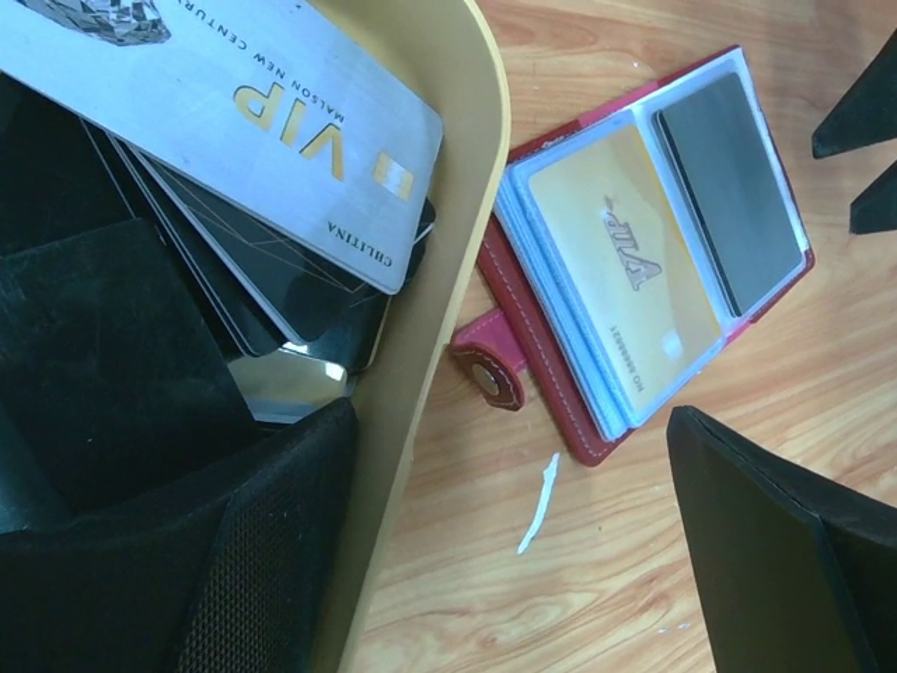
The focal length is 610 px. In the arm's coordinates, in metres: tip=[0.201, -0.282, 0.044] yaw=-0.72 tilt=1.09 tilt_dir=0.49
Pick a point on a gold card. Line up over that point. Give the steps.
Gold card: at (624, 288)
Spot straight below the gripper: (450, 414)
Gap right in the image ≈ 0.055 m
Gap up in the image ≈ 0.043 m
Image right, in the arm's axes = (cos(yaw), sin(yaw)) = (cos(-0.72), sin(-0.72)) = (0.752, -0.659)
Image up, in the arm's axes = (-sin(yaw), cos(yaw)) = (0.659, 0.752)
Move = gap right × image right + gap up × image up = 0.055 × (0.752, -0.659) + 0.043 × (0.659, 0.752) = (0.070, -0.004) m
Goal = tip + move = (0.201, -0.282) + (0.070, -0.004) = (0.271, -0.286) m
Distance to move = √(0.070² + (-0.004)²) = 0.070 m
Lined up before the move (within 0.02 m)? 0.070 ≥ 0.02, so no
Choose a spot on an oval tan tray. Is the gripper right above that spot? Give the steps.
Oval tan tray: at (442, 281)
Spot straight below the gripper: (450, 414)
Gap right in the image ≈ -0.023 m
Gap up in the image ≈ 0.032 m
Image right, in the arm's axes = (cos(yaw), sin(yaw)) = (cos(-0.72), sin(-0.72)) = (0.752, -0.659)
Image up, in the arm's axes = (-sin(yaw), cos(yaw)) = (0.659, 0.752)
Move = gap right × image right + gap up × image up = -0.023 × (0.752, -0.659) + 0.032 × (0.659, 0.752) = (0.004, 0.039) m
Goal = tip + move = (0.201, -0.282) + (0.004, 0.039) = (0.205, -0.243) m
Distance to move = √(0.004² + 0.039²) = 0.039 m
Lined up (within 0.02 m)? 0.039 ≥ 0.02, so no
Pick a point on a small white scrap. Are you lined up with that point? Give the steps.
Small white scrap: at (543, 504)
Spot straight below the gripper: (450, 414)
Gap right in the image ≈ 0.035 m
Gap up in the image ≈ -0.028 m
Image right, in the arm's axes = (cos(yaw), sin(yaw)) = (cos(-0.72), sin(-0.72)) = (0.752, -0.659)
Image up, in the arm's axes = (-sin(yaw), cos(yaw)) = (0.659, 0.752)
Move = gap right × image right + gap up × image up = 0.035 × (0.752, -0.659) + (-0.028) × (0.659, 0.752) = (0.008, -0.044) m
Goal = tip + move = (0.201, -0.282) + (0.008, -0.044) = (0.209, -0.326) m
Distance to move = √(0.008² + (-0.044)²) = 0.045 m
Lined up (within 0.02 m)? 0.045 ≥ 0.02, so no
